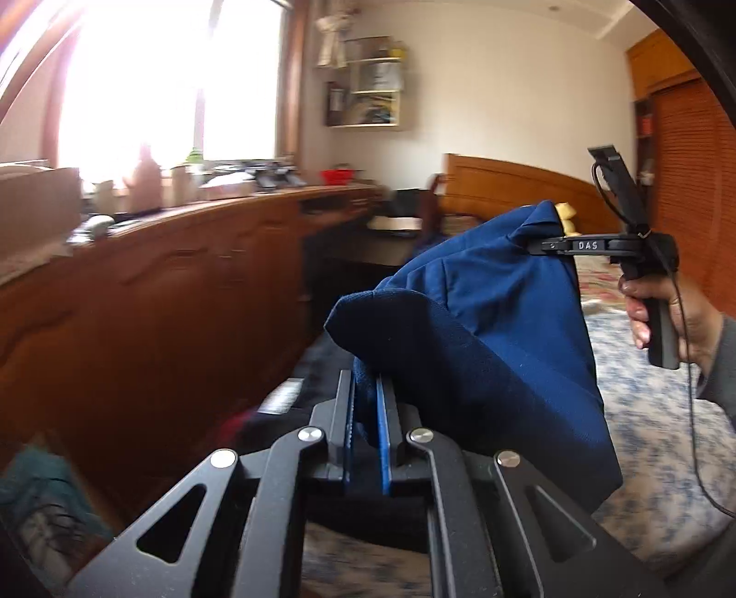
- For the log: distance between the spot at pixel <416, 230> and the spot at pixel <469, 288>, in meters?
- 1.345m
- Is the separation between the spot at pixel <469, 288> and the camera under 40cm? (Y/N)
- Y
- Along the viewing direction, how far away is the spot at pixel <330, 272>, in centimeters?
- 133.3cm
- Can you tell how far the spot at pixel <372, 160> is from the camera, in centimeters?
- 199.5cm
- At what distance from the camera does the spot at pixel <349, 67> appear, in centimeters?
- 153.9cm
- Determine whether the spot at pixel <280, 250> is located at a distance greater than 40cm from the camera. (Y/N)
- Y
